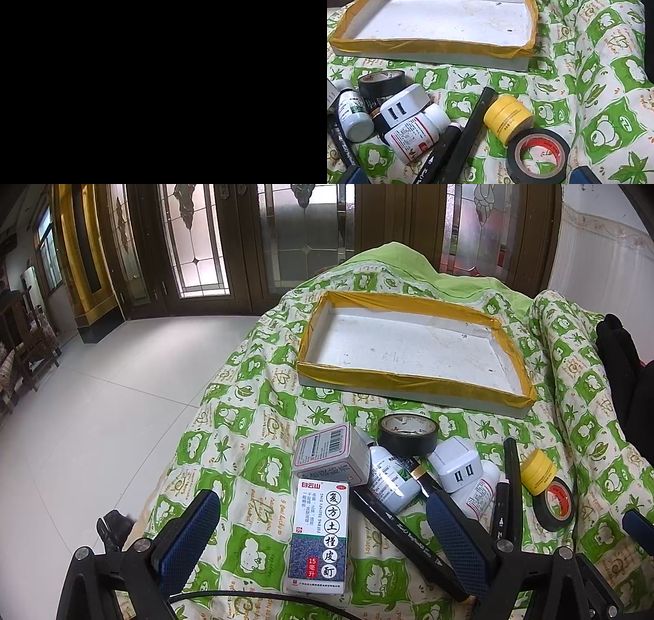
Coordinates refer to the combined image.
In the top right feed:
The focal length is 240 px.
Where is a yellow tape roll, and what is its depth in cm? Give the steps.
Location: (508, 117)
Opposite edges: (492, 133), (522, 103)
Size in the image = sqrt((522 - 492)^2 + (133 - 103)^2) = 42 px
Physical size ≈ 3.9 cm
Depth = focal length * physical size / size in the image = 240 * 3.9 / 42 = 22.3 cm
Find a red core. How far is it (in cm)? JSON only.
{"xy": [537, 155], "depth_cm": 22.1}
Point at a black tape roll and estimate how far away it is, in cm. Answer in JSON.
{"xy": [381, 84], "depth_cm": 25.1}
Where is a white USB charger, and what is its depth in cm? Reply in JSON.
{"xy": [402, 110], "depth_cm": 22.3}
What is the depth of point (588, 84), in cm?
19.6
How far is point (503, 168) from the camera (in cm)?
21.5
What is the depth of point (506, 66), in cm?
28.9
